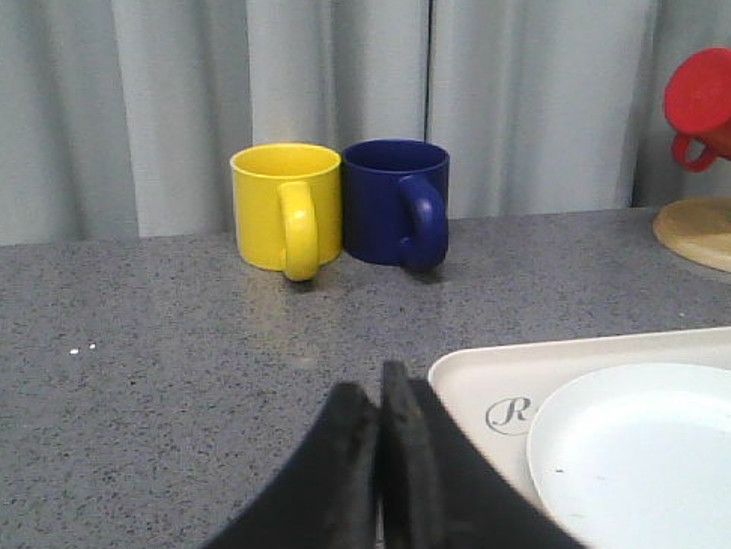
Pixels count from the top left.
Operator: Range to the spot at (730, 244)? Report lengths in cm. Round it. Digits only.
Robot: 60
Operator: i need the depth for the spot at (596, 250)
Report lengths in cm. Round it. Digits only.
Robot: 62
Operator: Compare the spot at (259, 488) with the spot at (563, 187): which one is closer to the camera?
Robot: spot at (259, 488)
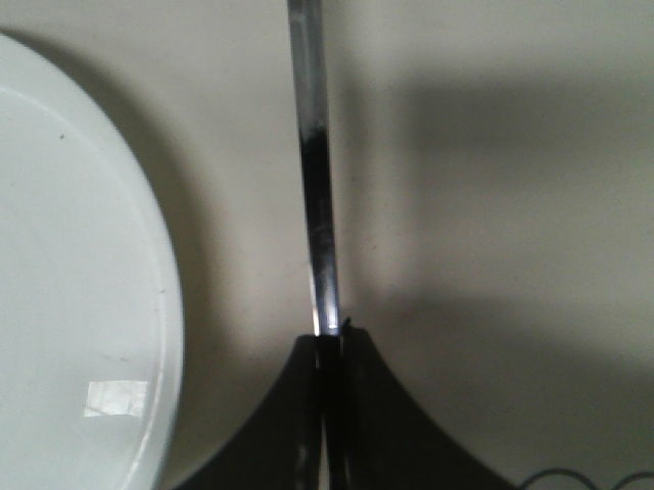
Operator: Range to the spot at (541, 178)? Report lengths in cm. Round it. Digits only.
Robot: 14
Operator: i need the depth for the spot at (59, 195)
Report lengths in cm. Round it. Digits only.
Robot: 15
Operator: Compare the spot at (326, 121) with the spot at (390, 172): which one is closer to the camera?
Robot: spot at (326, 121)
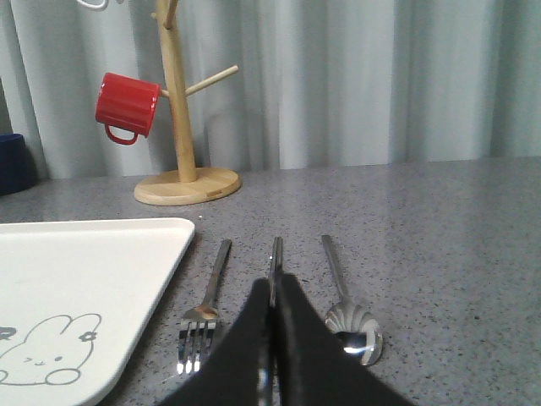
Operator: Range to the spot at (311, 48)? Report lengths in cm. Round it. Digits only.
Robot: 62
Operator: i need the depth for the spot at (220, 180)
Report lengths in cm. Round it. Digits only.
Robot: 59
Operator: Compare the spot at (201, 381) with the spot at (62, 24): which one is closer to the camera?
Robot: spot at (201, 381)
